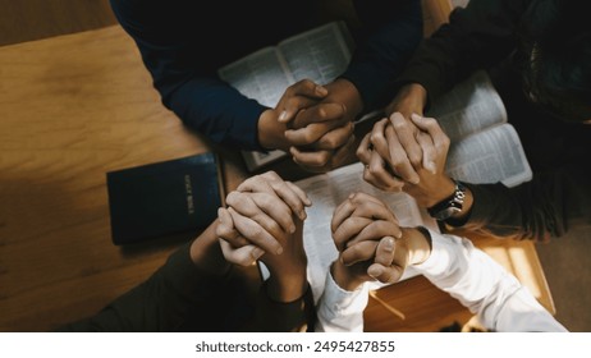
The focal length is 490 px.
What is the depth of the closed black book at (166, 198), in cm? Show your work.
Opposite edges: (108, 209), (223, 187)
Actual size ≈ 24.5 cm
Size in pixels = √((223 − 108)² + (209 − 187)²) = 117 px
Depth = focal length × actual size ÷ size in pixels = 490 × 24.5 ÷ 117 = 102.6 cm
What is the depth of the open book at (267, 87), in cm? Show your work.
Opposite edges: (222, 80), (346, 28)
Actual size ≈ 29.5 cm
Size in pixels = √((346 − 222)² + (80 − 28)²) = 134 px
Depth = focal length × actual size ÷ size in pixels = 490 × 29.5 ÷ 134 = 107.9 cm
